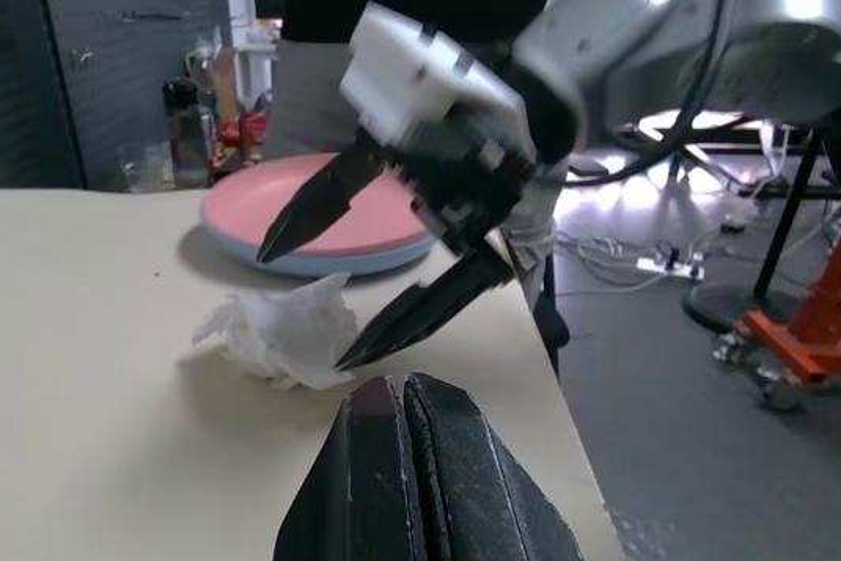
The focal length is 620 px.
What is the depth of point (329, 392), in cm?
30.3
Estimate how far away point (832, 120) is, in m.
0.280
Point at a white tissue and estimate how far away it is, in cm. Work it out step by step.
Position in the image: (286, 338)
Edge pixels: (267, 293), (285, 389)
Span in the image = √((285 − 267)² + (389 − 293)²) = 98 px
Real span ≈ 4.8 cm
Distance = focal length × real span ÷ span in the image = 620 × 4.8 ÷ 98 = 30.4 cm
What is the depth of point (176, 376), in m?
0.319
